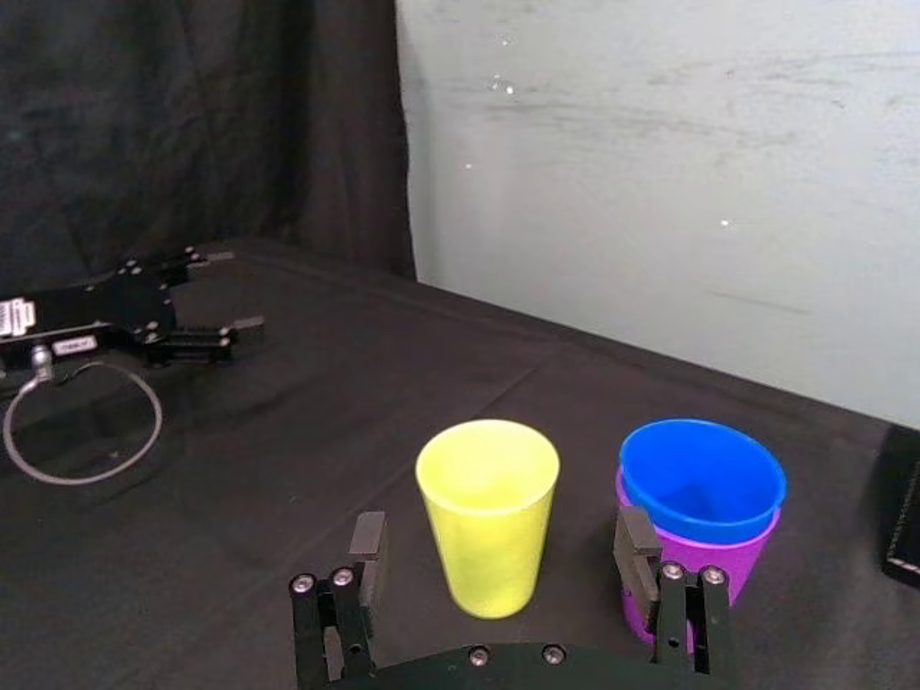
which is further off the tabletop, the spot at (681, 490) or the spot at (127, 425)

The spot at (681, 490) is higher.

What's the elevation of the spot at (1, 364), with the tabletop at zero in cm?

It's 9.5 cm up.

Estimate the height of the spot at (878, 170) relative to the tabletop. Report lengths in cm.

Its height is 11.7 cm.

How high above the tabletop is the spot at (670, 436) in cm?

It's 8.5 cm up.

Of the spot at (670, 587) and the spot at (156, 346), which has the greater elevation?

The spot at (670, 587) is higher.

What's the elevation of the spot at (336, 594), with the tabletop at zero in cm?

It's 13.9 cm up.

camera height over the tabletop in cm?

It's 25.2 cm up.

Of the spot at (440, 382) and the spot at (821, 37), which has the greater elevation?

It's the spot at (821, 37).

